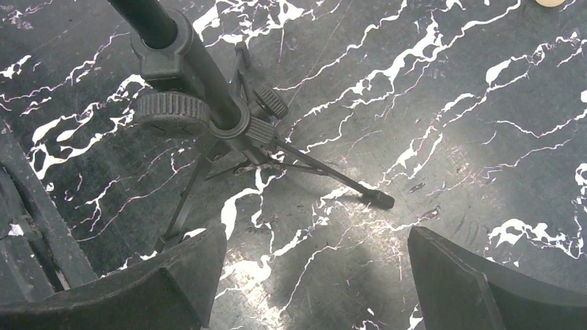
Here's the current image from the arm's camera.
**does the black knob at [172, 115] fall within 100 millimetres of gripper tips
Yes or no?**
Yes

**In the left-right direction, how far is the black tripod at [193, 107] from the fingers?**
4 centimetres left

